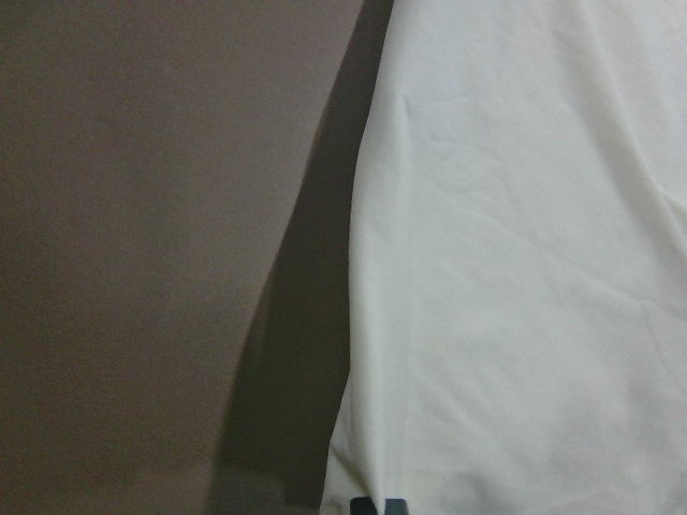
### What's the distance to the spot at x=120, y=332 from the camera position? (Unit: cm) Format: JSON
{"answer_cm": 16.7}

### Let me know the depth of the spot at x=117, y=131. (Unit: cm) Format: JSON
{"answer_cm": 17.7}

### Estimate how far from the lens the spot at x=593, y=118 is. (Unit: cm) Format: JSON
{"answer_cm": 28.1}

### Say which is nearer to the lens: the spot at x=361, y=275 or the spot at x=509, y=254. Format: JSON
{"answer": "spot at x=361, y=275"}

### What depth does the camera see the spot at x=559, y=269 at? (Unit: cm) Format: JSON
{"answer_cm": 25.4}

